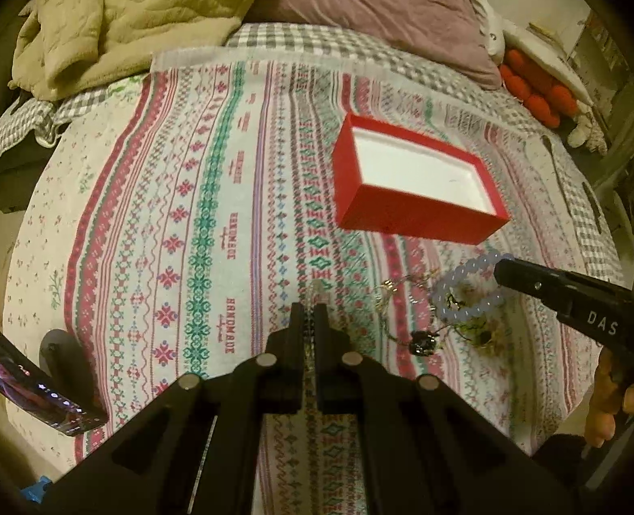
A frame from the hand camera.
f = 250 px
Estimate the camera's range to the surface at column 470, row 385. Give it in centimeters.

I'd say 17.6 centimeters.

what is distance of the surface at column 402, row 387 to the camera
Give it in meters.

Approximately 0.066 meters.

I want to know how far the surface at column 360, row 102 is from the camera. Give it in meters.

The depth is 0.321 meters.

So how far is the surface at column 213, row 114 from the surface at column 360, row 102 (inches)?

Around 8.5 inches.

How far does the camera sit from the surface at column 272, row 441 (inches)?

It's roughly 5.2 inches from the lens.

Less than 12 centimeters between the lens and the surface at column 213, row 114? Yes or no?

no

